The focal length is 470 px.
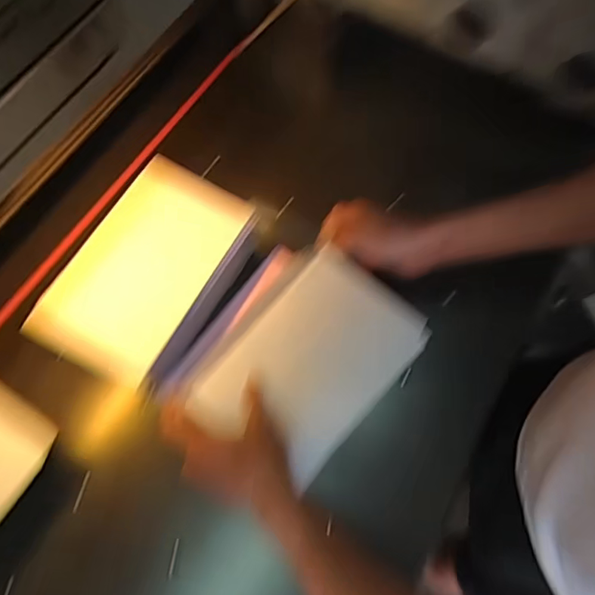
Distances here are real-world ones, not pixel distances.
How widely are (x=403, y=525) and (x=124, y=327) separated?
1.379 feet

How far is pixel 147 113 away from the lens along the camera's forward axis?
27.80 inches

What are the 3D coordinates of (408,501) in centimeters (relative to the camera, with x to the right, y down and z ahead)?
(14.2, 26.2, 59.9)

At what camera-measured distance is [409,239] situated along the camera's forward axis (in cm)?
45.9

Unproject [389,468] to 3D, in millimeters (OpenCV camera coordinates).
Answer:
(122, 226, 616)

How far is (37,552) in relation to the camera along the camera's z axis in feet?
1.805

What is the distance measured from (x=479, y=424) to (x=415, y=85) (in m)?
0.464

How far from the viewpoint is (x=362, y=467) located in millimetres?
618

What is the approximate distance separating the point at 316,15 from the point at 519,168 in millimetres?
370

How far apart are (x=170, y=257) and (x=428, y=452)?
41.6cm

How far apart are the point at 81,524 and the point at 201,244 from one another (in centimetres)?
38.2

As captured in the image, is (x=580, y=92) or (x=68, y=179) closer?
(x=580, y=92)

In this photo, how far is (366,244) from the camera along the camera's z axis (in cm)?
48.1

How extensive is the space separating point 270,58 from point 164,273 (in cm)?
33.9

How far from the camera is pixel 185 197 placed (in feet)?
1.796

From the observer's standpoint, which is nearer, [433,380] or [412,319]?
[412,319]

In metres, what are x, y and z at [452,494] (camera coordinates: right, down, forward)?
(0.198, 0.251, 0.593)

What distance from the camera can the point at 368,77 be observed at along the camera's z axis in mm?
652

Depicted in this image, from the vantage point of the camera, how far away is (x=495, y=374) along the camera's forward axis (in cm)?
60.9

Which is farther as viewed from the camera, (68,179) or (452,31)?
(68,179)

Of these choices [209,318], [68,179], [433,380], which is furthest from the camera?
[68,179]

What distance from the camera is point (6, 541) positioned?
1.775 ft

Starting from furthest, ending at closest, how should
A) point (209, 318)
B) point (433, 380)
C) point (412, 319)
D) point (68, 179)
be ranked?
point (68, 179), point (433, 380), point (209, 318), point (412, 319)
